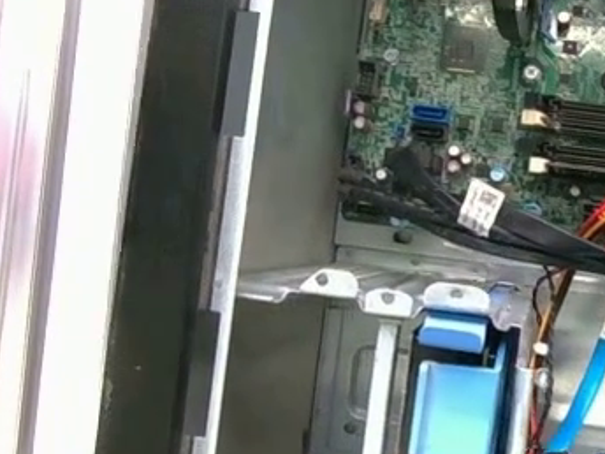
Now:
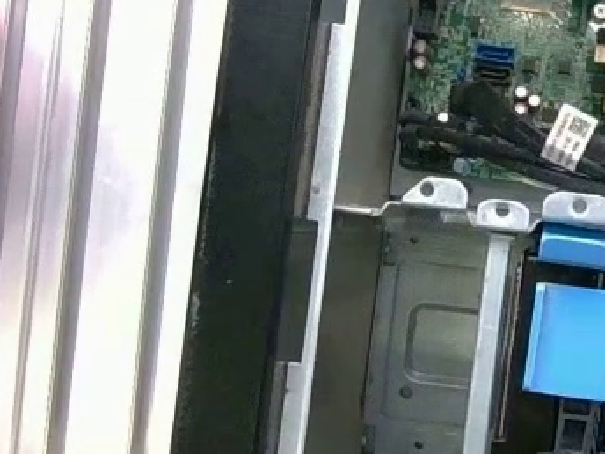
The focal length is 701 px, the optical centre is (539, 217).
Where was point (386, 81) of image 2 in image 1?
[327, 140]
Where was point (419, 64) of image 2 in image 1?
[359, 123]
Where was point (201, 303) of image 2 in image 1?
[113, 386]
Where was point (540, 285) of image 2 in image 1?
[424, 365]
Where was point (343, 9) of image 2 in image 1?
[243, 123]
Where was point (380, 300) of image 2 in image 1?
[326, 341]
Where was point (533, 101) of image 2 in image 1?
[466, 159]
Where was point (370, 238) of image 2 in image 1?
hidden
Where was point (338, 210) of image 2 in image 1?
[241, 297]
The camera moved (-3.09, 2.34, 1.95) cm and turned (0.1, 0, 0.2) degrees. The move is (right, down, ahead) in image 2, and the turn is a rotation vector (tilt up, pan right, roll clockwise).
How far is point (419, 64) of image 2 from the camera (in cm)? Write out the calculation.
Match in image 1: (359, 123)
Lens distortion: small
With the camera's turn undone = (359, 123) rotated by (-0.1, 0, -0.2) degrees = (359, 125)
Disparity in y = 125 - 64 = 61 px
Pixels from centre = 125 - 217 = -92 px
Depth = (focal length * move down - pixels from centre * move ahead) / disparity = (701 * 2.34 - (-92) * 1.95) / 61 = (1640.34 - (-179.4)) / 61 = 1819.74 / 61 = 29.8 cm
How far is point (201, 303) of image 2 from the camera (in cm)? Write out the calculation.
Match in image 1: (113, 386)
Lens distortion: too large to triangulate
Estimated depth ~ 14.9 cm
